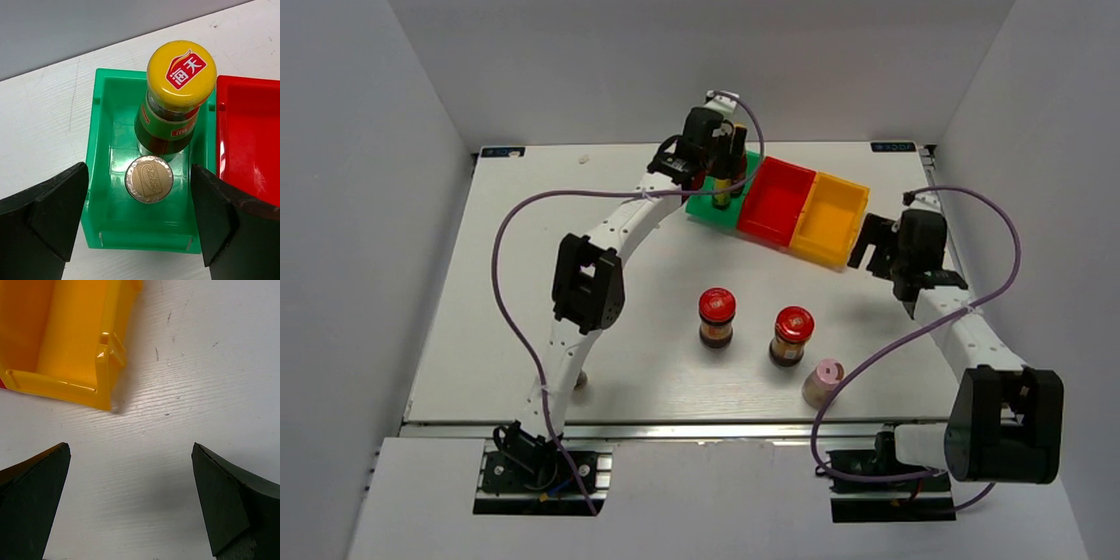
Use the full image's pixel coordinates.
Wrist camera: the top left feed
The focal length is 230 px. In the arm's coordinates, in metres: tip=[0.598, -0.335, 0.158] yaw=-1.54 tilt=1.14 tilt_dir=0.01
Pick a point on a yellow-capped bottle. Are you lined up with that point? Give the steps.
Yellow-capped bottle: pixel (181, 73)
Going straight down, the gripper lands at: (138, 168)
Gap right in the picture ≈ 0.019 m
Gap up in the picture ≈ 0.033 m
Picture right, in the arm's axes = (cos(yaw), sin(yaw)) = (cos(-1.54), sin(-1.54)) = (0.031, -1.000)
Picture up, in the arm's axes = (-sin(yaw), cos(yaw)) = (1.000, 0.031)
Move = gap right · picture right + gap up · picture up = 0.019 · (0.031, -1.000) + 0.033 · (1.000, 0.031) = (0.034, -0.018) m
Target = tip + move = (0.598, -0.335) + (0.034, -0.018) = (0.632, -0.353) m
Length of the move = √(0.034² + (-0.018)²) = 0.038 m
Lined up (within 0.02 m)? 0.038 ≥ 0.02, so no
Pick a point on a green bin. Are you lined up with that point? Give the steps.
Green bin: pixel (101, 175)
Going straight down, the gripper lands at: (138, 168)
Gap right in the picture ≈ -0.038 m
Gap up in the picture ≈ 0.005 m (measured in the arm's xy plane; from this camera angle, the point appears below the landing spot)
Picture right, in the arm's axes = (cos(yaw), sin(yaw)) = (cos(-1.54), sin(-1.54)) = (0.031, -1.000)
Picture up, in the arm's axes = (-sin(yaw), cos(yaw)) = (1.000, 0.031)
Move = gap right · picture right + gap up · picture up = -0.038 · (0.031, -1.000) + 0.005 · (1.000, 0.031) = (0.004, 0.038) m
Target = tip + move = (0.598, -0.335) + (0.004, 0.038) = (0.602, -0.297) m
Length of the move = √(0.004² + 0.038²) = 0.038 m
Lined up (within 0.02 m)? 0.038 ≥ 0.02, so no
